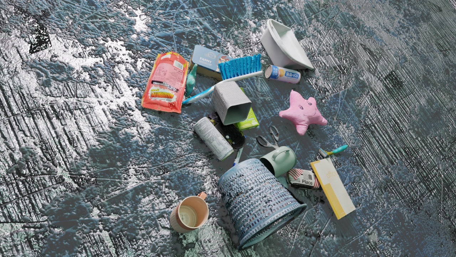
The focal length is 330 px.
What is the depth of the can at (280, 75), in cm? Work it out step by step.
Edge pixels: (265, 70), (300, 78)
Actual size ≈ 14.4 cm
Size in pixels = √((300 − 265)² + (78 − 70)²) = 36 px
Depth = focal length × actual size ÷ size in pixels = 330 × 14.4 ÷ 36 = 132.0 cm
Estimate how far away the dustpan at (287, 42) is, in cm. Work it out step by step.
Edge pixels: (268, 19), (296, 69)
Actual size ≈ 23.3 cm
Size in pixels = √((296 − 268)² + (69 − 19)²) = 57 px
Depth = focal length × actual size ÷ size in pixels = 330 × 23.3 ÷ 57 = 134.9 cm
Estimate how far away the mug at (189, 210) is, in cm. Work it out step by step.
Edge pixels: (188, 196), (188, 232)
Actual size ≈ 9.7 cm
Size in pixels = 232 − 196 = 36 px
Depth = focal length × actual size ÷ size in pixels = 330 × 9.7 ÷ 36 = 88.9 cm
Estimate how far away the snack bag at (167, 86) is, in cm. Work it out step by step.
Edge pixels: (171, 51), (160, 110)
Actual size ≈ 19.6 cm
Size in pixels = √((171 − 160)² + (110 − 51)²) = 60 px
Depth = focal length × actual size ÷ size in pixels = 330 × 19.6 ÷ 60 = 107.8 cm
